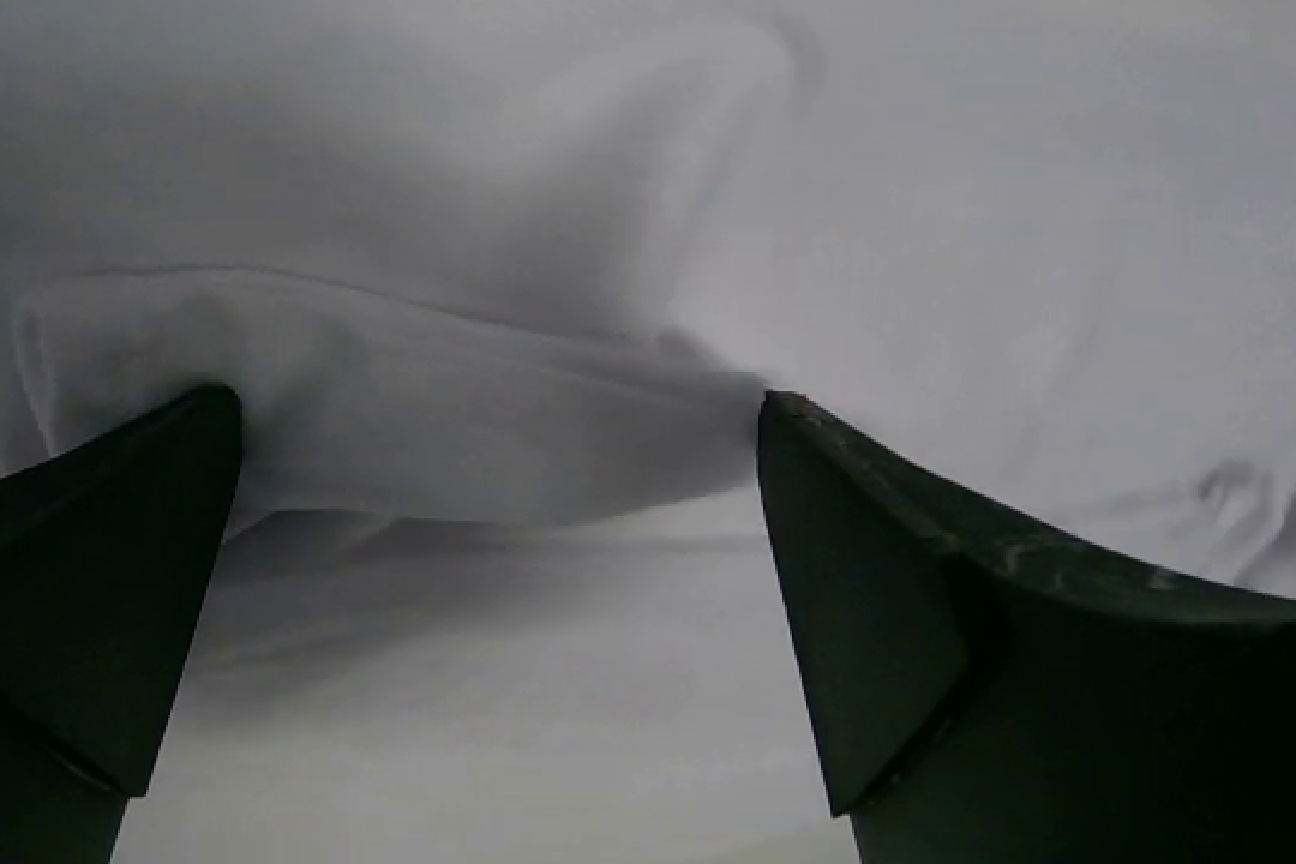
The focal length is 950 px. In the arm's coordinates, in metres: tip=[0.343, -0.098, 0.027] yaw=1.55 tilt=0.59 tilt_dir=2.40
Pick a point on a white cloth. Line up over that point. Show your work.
White cloth: pixel (498, 370)
Spot straight below the gripper: (467, 379)
Offset right in the picture ≈ 0.006 m
Offset up in the picture ≈ 0.000 m
Picture right, in the arm's axes = (cos(yaw), sin(yaw)) = (cos(1.55), sin(1.55)) = (0.021, 1.000)
Picture up, in the arm's axes = (-sin(yaw), cos(yaw)) = (-1.000, 0.021)
Move = offset right × picture right + offset up × picture up = 0.006 × (0.021, 1.000) + 0.000 × (-1.000, 0.021) = (0.000, 0.006) m
Target = tip + move = (0.343, -0.098) + (0.000, 0.006) = (0.343, -0.092) m
Distance to move = √(0.000² + 0.006²) = 0.006 m
Lined up to begin with (within 0.02 m)? 0.006 < 0.02, so yes
